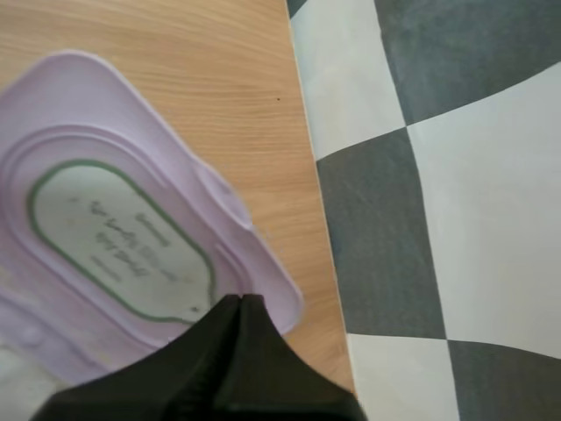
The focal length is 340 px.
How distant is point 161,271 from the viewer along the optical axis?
0.199 meters

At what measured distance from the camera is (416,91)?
0.789 ft

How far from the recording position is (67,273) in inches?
6.80

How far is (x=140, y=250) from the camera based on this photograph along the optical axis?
194mm

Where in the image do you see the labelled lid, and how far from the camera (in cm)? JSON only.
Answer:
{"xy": [115, 237], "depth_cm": 18.7}

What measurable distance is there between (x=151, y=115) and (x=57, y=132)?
2.22 inches

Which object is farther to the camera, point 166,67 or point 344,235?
point 344,235

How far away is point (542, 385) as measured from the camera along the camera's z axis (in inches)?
7.09

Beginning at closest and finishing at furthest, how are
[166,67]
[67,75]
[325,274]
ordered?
[67,75] < [166,67] < [325,274]

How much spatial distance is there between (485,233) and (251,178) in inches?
6.46

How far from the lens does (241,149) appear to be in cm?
26.1

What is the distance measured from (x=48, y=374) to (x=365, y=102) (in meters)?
0.266

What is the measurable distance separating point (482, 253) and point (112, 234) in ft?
0.728

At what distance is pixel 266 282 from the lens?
0.797ft

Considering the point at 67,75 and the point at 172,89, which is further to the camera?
the point at 172,89

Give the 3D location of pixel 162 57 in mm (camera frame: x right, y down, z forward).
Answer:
(-84, -109, 235)

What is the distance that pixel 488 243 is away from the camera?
0.683 ft

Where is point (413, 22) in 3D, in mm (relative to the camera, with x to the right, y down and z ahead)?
(91, -134, 235)
